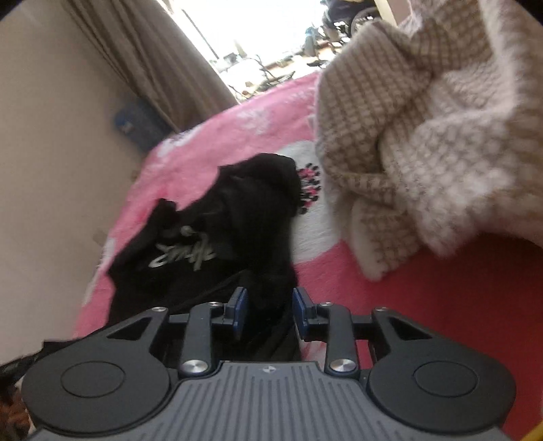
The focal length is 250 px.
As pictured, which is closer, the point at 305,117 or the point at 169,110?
the point at 305,117

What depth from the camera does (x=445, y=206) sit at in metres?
0.113

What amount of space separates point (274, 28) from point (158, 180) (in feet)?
7.719

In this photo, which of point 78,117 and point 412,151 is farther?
point 78,117

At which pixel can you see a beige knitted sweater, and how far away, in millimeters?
(424, 135), 158 millimeters

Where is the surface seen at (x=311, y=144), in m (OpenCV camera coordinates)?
(0.071, -0.147, 0.403)

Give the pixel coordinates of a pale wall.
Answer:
(51, 152)

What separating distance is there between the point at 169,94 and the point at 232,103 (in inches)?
17.41

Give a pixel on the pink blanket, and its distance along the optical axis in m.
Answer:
(424, 305), 0.175 m

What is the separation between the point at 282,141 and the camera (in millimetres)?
452

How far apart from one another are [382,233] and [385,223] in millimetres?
12

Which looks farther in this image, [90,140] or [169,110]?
[169,110]

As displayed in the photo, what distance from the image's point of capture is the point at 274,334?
21.7cm

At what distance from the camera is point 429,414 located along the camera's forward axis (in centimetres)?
3.4

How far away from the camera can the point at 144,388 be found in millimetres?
44

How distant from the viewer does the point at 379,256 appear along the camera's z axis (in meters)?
0.215

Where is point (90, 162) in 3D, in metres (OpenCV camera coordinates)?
(-1.070, -0.412, 1.195)

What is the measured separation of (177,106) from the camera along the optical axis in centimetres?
150.5

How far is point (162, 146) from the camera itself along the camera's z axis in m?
0.825

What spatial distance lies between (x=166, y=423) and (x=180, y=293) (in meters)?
0.308
